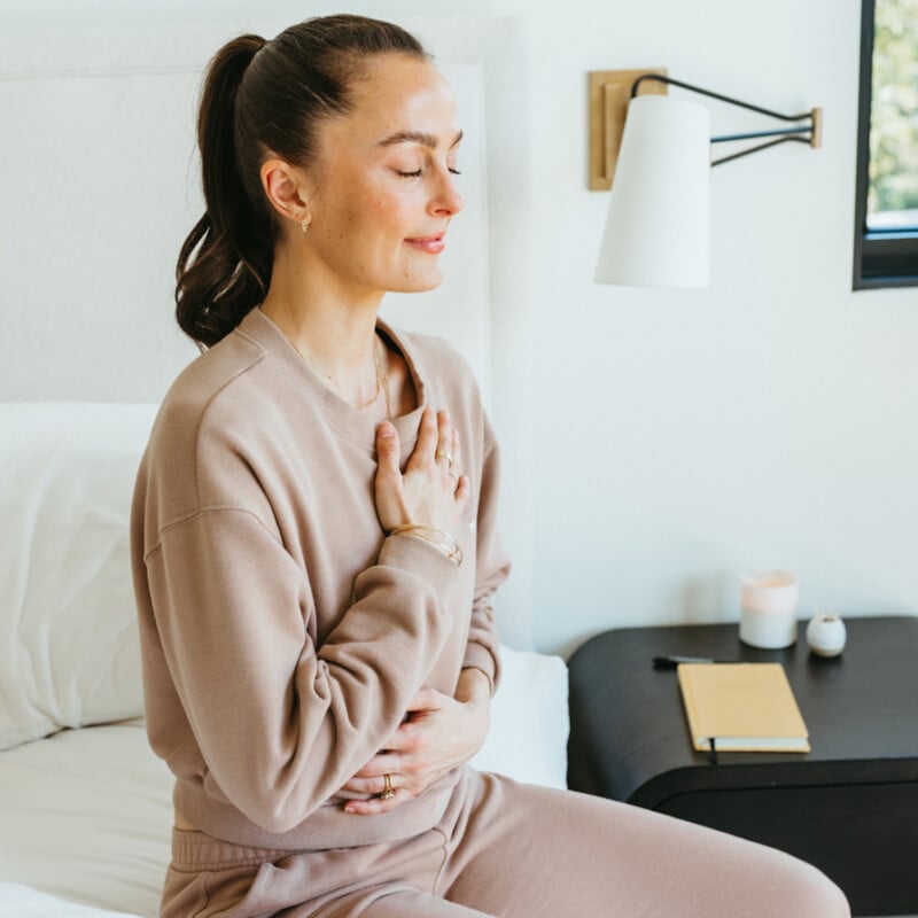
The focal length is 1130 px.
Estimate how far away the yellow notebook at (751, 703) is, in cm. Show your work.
Endpoints: (684, 709), (800, 709)
Real span ≈ 16.0 cm
Apparent span = 800 - 684 = 116 px
Distance from the camera = focal length · real span / apparent span = 1130 · 16.0 / 116 = 155.9 cm
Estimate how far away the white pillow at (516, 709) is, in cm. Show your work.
Endpoints: (522, 651), (522, 782)
Real span ≈ 18.3 cm
Apparent span = 782 - 651 = 131 px
Distance from the camera = focal length · real span / apparent span = 1130 · 18.3 / 131 = 157.9 cm
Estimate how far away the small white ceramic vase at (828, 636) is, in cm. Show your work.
Endpoints: (826, 613), (826, 658)
Real span ≈ 6.9 cm
Apparent span = 658 - 613 = 45 px
Distance from the camera = focal length · real span / apparent span = 1130 · 6.9 / 45 = 173.3 cm
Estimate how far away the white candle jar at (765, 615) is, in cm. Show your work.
Endpoints: (770, 571), (770, 649)
Real span ≈ 12.2 cm
Apparent span = 649 - 571 = 78 px
Distance from the camera = focal length · real span / apparent span = 1130 · 12.2 / 78 = 176.7 cm
